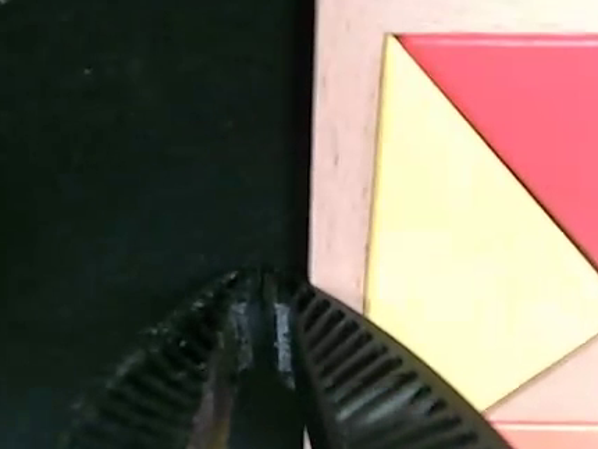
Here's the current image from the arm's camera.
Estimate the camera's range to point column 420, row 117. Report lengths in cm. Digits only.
10.5
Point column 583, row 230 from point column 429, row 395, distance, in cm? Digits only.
4.5
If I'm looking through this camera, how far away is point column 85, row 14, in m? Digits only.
0.100
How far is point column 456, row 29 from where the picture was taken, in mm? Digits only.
99
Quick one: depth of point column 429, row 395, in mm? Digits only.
94
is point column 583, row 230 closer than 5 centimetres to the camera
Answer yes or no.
No.
